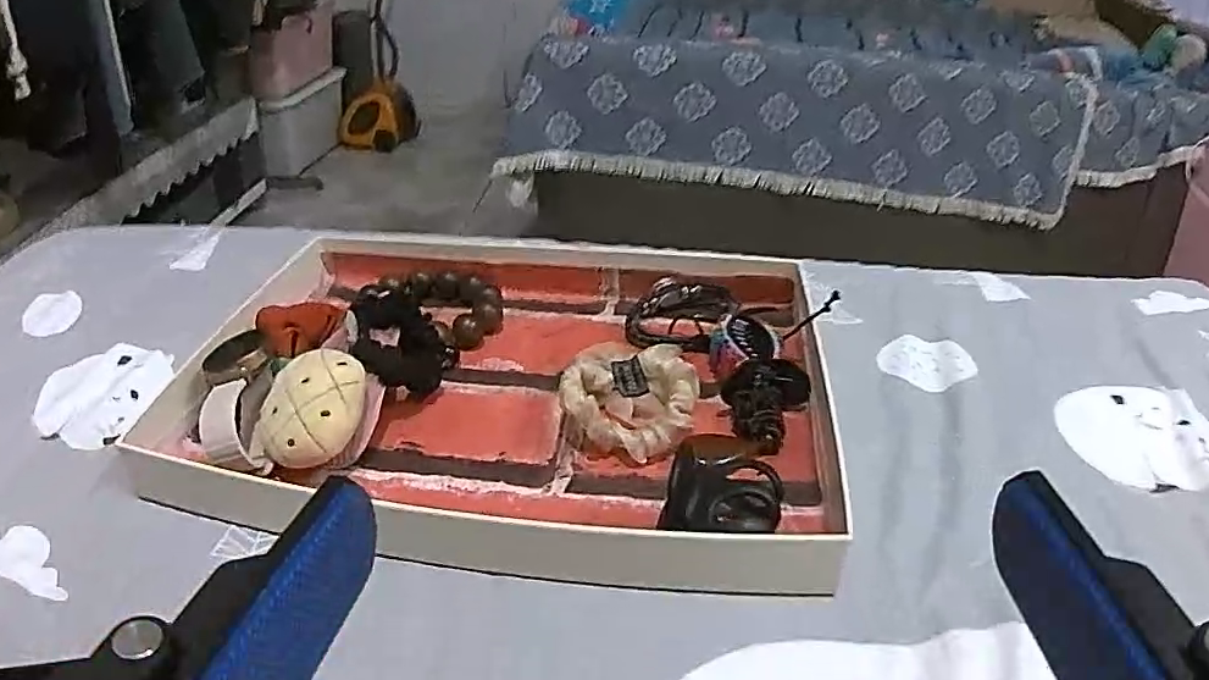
Operator: If the arm swaps the places of the round cream pincushion-like ball and the cream scrunchie, which way does the round cream pincushion-like ball travel in the image, left or right?
Robot: right
Operator: If the gripper were directly over the cream scrunchie but should be over the round cream pincushion-like ball, which way should it shift to correct the error, left or right?
Robot: left
